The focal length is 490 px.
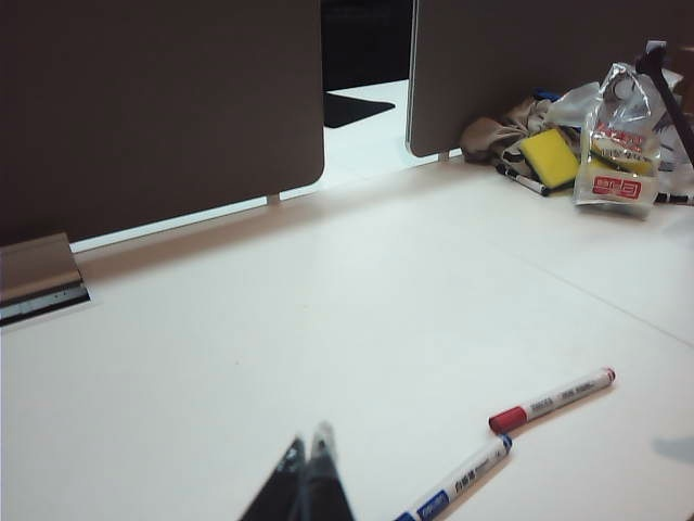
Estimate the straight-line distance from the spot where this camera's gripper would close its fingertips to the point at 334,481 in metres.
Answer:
0.33

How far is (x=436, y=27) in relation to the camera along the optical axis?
34.87 inches

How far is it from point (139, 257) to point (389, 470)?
1.597ft

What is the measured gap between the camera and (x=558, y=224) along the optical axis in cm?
79.2

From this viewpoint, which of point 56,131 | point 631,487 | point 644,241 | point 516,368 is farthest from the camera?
point 644,241

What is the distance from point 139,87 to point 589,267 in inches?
25.54

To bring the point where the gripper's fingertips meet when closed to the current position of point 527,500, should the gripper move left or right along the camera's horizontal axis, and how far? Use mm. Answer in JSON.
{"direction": "right", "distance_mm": 140}

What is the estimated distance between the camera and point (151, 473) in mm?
400

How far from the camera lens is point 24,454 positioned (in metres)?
0.42

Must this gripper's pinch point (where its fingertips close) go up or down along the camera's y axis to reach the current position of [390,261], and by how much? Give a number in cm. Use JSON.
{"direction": "up", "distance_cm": 3.9}

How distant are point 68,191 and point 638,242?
80.9 cm

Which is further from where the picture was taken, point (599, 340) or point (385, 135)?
point (385, 135)

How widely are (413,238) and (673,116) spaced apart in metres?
0.49

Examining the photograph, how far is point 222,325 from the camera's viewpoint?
1.869 ft

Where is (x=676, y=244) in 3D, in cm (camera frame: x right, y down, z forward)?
(47.3, -2.5, 73.2)

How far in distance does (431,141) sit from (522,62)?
248 millimetres

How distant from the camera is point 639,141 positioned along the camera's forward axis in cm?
84.1

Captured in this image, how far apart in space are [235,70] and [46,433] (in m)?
0.52

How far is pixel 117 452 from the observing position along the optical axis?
1.372 feet

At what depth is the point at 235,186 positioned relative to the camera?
0.80 m

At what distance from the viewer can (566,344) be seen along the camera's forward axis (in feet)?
1.76

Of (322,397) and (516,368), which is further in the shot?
(516,368)

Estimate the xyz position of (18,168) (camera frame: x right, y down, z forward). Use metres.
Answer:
(-0.418, -0.115, 0.612)

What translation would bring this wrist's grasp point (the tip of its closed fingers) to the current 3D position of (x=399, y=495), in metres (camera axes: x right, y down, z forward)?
(0.043, 0.143, 0.287)

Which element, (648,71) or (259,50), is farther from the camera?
(648,71)

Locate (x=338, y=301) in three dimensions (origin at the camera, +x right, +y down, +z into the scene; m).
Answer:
(-0.022, 0.049, 0.609)

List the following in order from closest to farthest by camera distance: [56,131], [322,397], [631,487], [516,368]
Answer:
[631,487] < [322,397] < [516,368] < [56,131]
